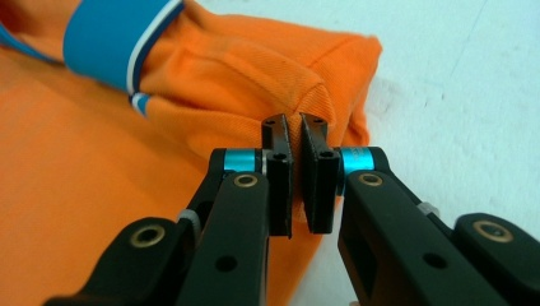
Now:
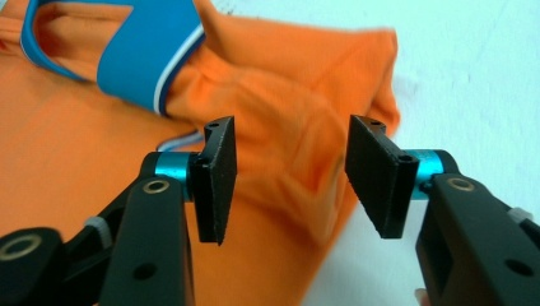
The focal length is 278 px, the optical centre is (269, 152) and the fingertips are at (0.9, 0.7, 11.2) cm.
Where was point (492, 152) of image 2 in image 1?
[465, 179]
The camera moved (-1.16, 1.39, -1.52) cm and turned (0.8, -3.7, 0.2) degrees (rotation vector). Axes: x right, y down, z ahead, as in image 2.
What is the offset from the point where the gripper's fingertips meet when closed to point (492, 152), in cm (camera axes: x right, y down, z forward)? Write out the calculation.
In image 1: (465, 179)
Lens distortion: small
Corrected for the turn = (465, 179) rotated by (-0.8, 3.7, -0.2) degrees = (494, 184)
Shift in y = 184 - 152 = 32 px
Pixels from centre = 184 - 152 = 32 px
Depth = (focal length * move down - pixels from centre * move ahead) / shift = (278 * 1.39 - 32 * (-1.52)) / 32 = (386.42 - (-48.64)) / 32 = 435.06 / 32 = 13.6 cm
Right of the camera = (x - centre x) * depth / focal length = (492 - 269) * 13.6 / 278 = 10.9 cm
Down from the camera = (y - centre y) * depth / focal length = (152 - 152) * 13.6 / 278 = 0.0 cm
From the fingertips = (right, down, depth) - fingertips = (10.9, 0.0, 13.6) - (0.9, 0.7, 11.2) = (10.0, -0.7, 2.4) cm
Between the fingers? no
